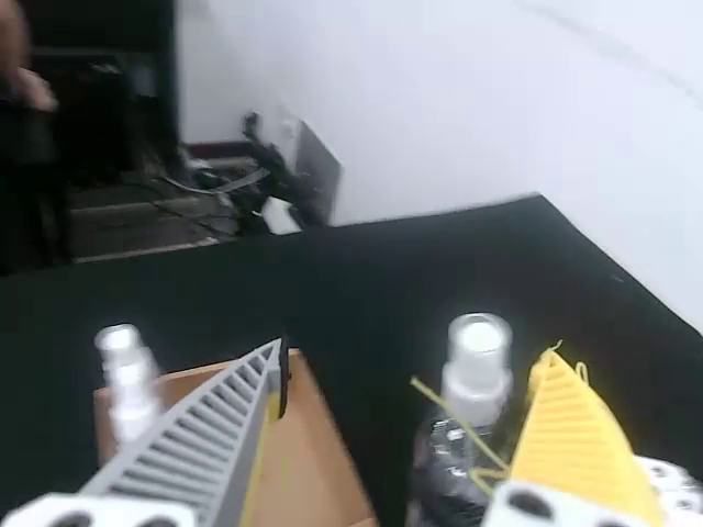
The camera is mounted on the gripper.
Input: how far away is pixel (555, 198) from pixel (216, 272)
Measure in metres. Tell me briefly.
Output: The estimated distance from pixel (555, 198) to pixel (216, 272) is 0.532 metres.
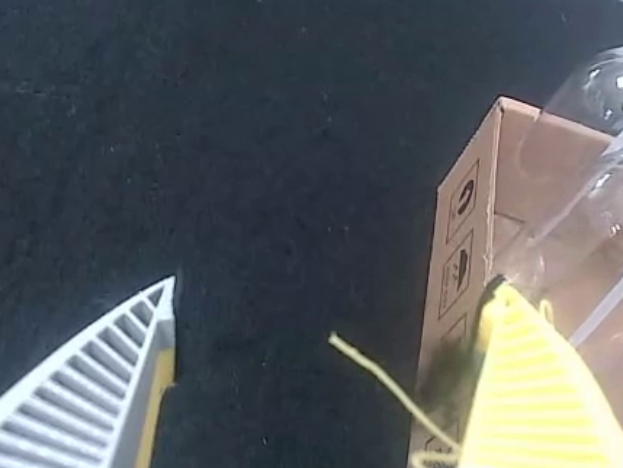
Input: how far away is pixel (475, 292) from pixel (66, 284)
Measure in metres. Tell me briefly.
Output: The estimated distance from pixel (475, 292) to pixel (66, 284) is 0.122 metres.
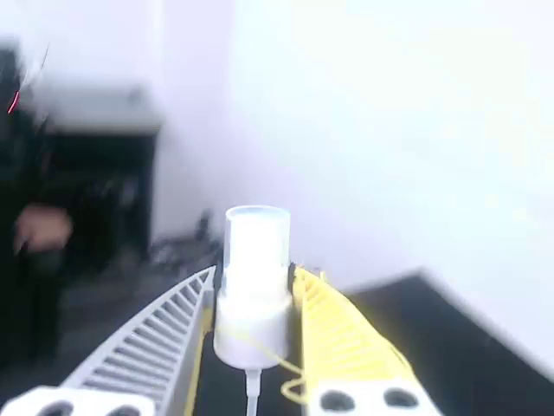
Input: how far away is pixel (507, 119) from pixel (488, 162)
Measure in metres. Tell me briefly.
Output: The estimated distance from pixel (507, 119) to pixel (488, 162) is 0.078 metres.
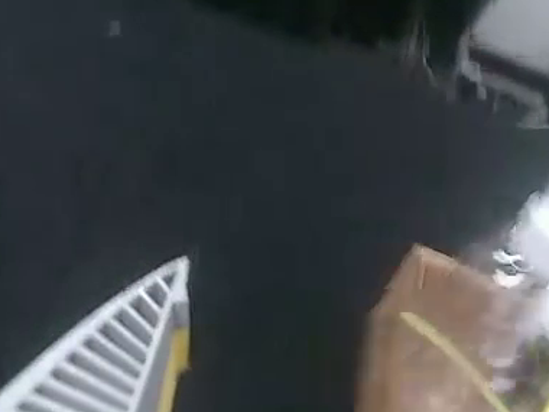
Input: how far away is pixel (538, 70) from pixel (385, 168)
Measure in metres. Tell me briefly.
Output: The estimated distance from pixel (538, 70) to pixel (385, 168) is 1.420 metres.
